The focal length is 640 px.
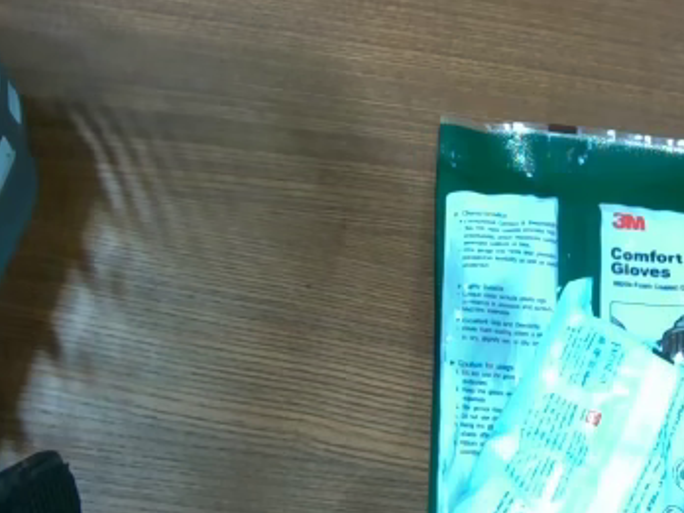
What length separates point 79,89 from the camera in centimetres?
31.7

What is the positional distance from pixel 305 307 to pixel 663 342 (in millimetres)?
155

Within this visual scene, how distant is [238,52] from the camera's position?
32.6cm

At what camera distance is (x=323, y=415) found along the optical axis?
0.27 m

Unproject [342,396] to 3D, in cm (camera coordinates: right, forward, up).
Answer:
(0.1, 26.9, -5.9)

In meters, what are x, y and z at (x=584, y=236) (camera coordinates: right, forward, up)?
(0.109, 0.276, 0.009)

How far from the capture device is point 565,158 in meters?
0.30

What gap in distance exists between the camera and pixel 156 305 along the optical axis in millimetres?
282

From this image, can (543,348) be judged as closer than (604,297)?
Yes

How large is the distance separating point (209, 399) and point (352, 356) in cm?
6.1

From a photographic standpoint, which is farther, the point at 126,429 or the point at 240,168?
the point at 240,168

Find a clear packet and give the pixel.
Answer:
(586, 427)

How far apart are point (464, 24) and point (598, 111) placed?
8.4cm

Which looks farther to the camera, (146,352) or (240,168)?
(240,168)

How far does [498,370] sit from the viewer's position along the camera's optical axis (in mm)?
255

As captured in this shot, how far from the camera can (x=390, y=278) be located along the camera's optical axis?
0.29 meters

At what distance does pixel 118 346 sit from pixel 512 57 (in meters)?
0.24

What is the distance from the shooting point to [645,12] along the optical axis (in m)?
0.34
